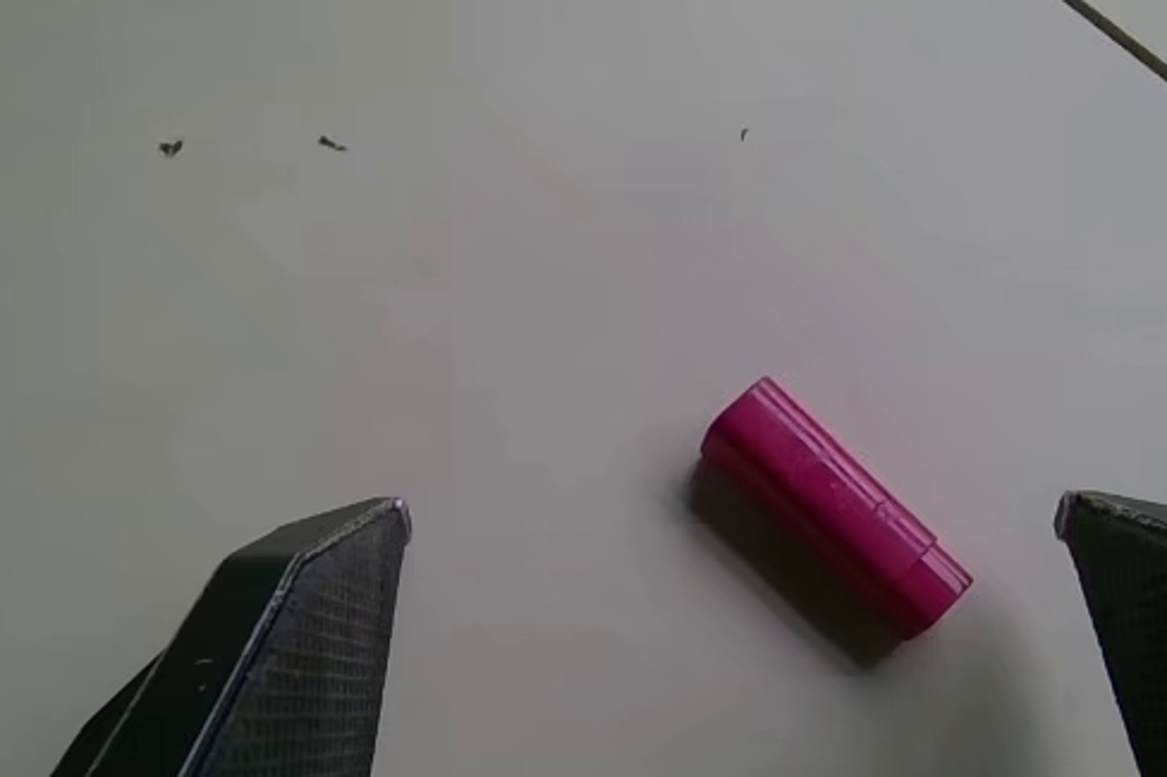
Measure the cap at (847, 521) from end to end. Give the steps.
True size ≈ 3.3 cm
Edges: (722, 410), (947, 610)
Size in the image = √((947 − 722)² + (610 − 410)²) = 301 px
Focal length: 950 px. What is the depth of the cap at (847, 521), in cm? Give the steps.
Distance from the camera = focal length × true size ÷ size in the image = 950 × 3.3 ÷ 301 = 10.4 cm
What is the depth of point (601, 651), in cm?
10.8
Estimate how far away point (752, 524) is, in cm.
11.5
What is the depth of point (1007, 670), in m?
0.109
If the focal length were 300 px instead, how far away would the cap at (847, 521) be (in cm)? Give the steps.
Distance from the camera = focal length × true size ÷ size in the image = 300 × 3.3 ÷ 301 = 3.3 cm
